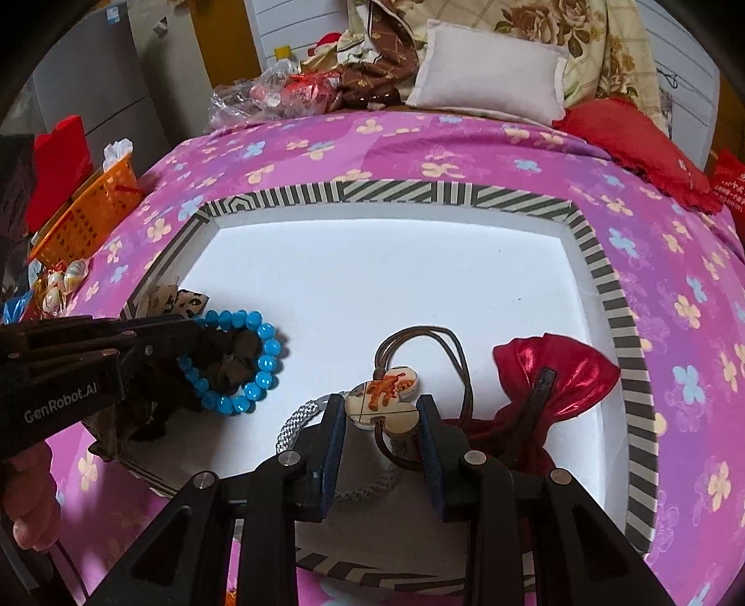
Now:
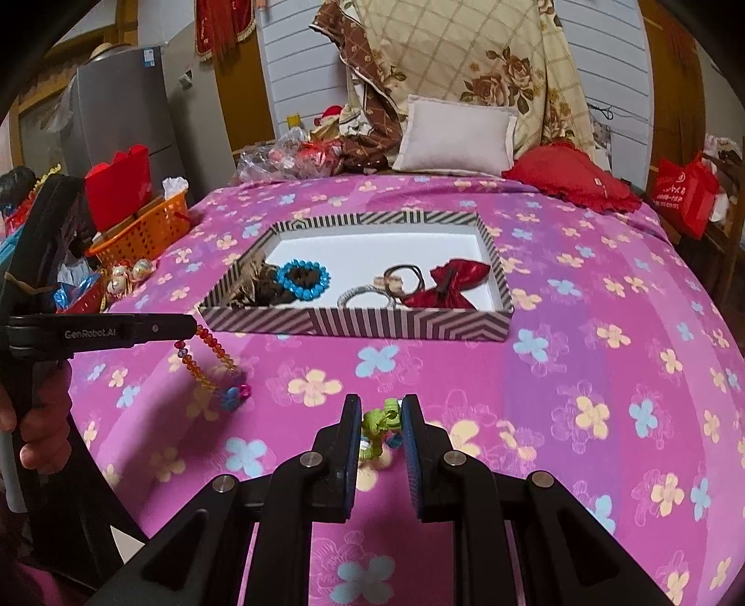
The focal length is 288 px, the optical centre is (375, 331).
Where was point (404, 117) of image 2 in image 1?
[422, 44]
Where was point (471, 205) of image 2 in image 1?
[534, 169]
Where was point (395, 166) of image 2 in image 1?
[409, 101]
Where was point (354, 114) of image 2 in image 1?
[357, 40]
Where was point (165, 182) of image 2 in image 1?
[107, 149]
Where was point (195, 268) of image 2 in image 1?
[119, 276]
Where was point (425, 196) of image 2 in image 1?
[459, 145]
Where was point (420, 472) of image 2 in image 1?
on the gripper
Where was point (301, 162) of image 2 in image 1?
[287, 99]
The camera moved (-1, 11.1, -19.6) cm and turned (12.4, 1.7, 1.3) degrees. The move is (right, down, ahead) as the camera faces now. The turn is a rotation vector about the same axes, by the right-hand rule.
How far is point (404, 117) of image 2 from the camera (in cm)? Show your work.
Match in image 1: (422, 44)
Lens distortion: too large to triangulate
Estimated depth ~ 88.5 cm
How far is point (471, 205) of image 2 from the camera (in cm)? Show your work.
Match in image 1: (534, 169)
Lens distortion: too large to triangulate
Estimated depth ~ 51.2 cm
